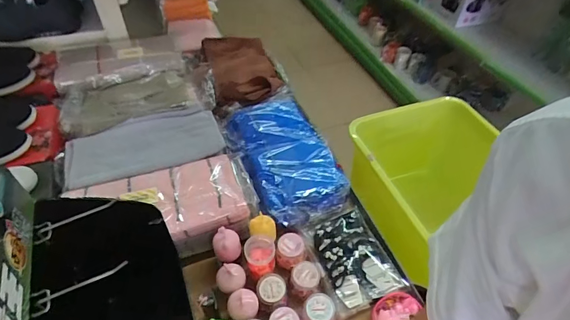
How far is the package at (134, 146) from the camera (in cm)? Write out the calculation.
Edges: (64, 165), (219, 130)
Physical size: about 39.2 cm
Apparent size = sqrt((219 - 64)^2 + (165 - 130)^2) = 159 px
Focal length: about 360 px
Depth = focal length * physical size / apparent size = 360 * 39.2 / 159 = 88.8 cm
